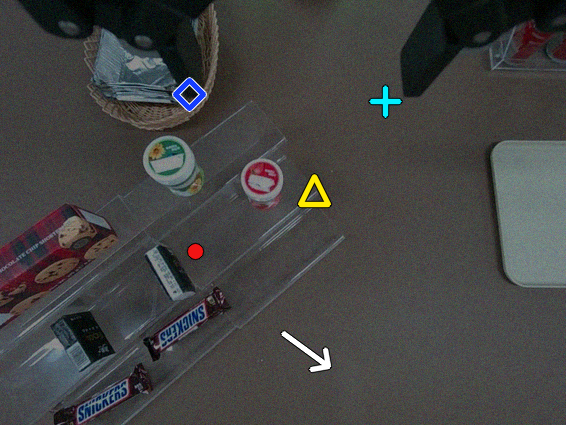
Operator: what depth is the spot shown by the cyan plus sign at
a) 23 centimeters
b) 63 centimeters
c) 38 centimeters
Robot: b
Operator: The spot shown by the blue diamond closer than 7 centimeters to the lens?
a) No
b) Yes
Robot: a
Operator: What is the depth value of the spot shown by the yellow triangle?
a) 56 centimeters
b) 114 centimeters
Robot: a
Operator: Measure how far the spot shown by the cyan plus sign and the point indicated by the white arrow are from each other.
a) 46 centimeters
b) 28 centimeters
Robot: a
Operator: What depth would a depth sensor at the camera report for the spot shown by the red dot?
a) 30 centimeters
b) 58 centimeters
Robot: b
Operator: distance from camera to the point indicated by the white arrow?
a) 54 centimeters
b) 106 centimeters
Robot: a
